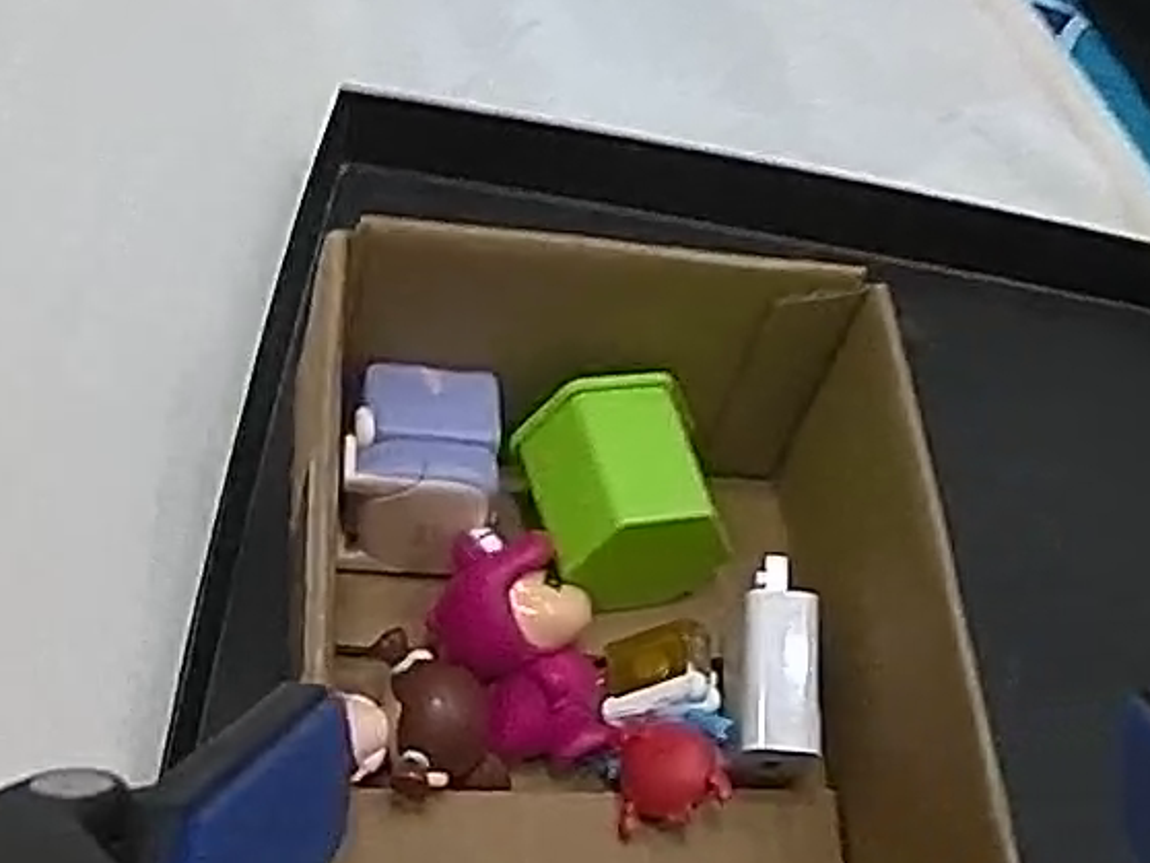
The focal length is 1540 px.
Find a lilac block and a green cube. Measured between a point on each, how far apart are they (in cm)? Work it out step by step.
Lilac block: at (425, 431), depth ≈ 40.8 cm
Green cube: at (619, 487), depth ≈ 40.6 cm
Difference across the image ≈ 5.5 cm
Depth difference = 40.8 - 40.6 = 0.2 cm
Distance = √(difference across the image² + depth difference²) = √(5.5² + 0.2²) = 5.5 cm
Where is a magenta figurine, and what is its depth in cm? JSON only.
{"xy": [518, 641], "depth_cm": 38.7}
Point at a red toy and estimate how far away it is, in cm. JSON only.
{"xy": [666, 781], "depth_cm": 38.4}
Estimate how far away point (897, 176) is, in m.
0.60
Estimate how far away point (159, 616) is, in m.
0.41
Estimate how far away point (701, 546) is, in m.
0.42
